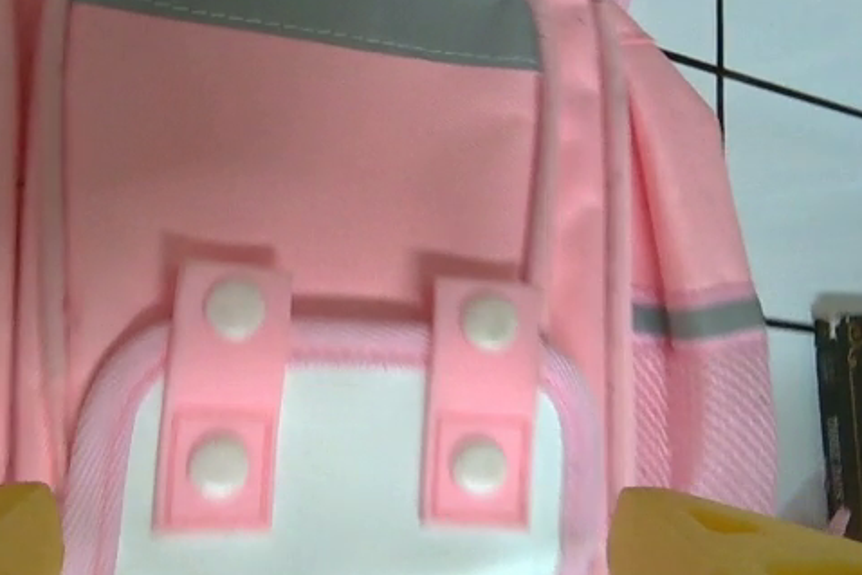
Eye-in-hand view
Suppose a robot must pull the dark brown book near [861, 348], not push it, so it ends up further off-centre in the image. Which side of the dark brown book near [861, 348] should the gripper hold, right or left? Right
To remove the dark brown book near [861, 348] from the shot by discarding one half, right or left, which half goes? Right
